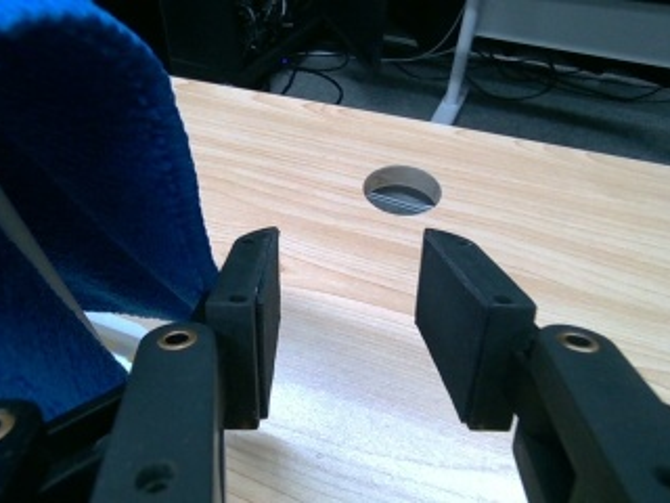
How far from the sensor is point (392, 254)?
0.258 m

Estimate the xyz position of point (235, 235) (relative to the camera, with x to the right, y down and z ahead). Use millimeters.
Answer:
(-59, -9, 267)

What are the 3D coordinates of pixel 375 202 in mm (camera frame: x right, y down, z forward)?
(25, -31, 288)

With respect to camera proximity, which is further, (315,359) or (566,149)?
(566,149)

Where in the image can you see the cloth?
[28, 210]

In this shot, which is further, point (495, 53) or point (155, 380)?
point (495, 53)

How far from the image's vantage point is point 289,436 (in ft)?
0.619

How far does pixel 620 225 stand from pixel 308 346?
0.199 m

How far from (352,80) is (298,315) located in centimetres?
161.2

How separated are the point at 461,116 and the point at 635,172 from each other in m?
1.294

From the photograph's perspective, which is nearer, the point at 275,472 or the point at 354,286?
the point at 275,472

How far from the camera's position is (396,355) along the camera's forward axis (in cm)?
21.5

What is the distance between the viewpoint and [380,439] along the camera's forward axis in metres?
0.189

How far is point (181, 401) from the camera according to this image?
0.185 feet

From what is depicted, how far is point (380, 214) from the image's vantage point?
280mm

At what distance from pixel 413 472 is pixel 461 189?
0.179 meters

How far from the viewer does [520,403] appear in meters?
0.076

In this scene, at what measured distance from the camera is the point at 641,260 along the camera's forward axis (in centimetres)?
25.5
